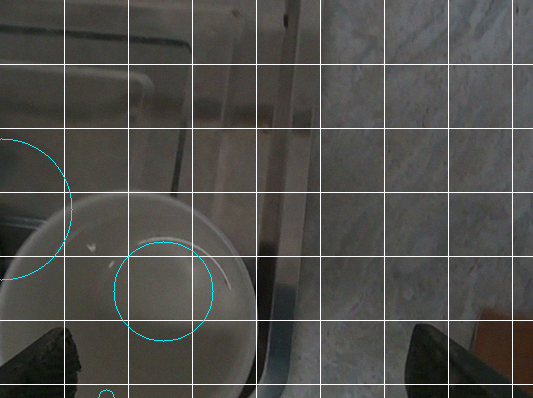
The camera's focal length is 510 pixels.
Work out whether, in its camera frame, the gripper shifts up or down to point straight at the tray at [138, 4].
Nudge it up.
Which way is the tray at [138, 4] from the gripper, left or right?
I'd say left.
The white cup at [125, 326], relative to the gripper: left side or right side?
Pretty sure it's left.
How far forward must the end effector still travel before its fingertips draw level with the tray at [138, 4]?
About 0.224 m.
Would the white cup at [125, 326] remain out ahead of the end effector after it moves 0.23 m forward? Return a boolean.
False
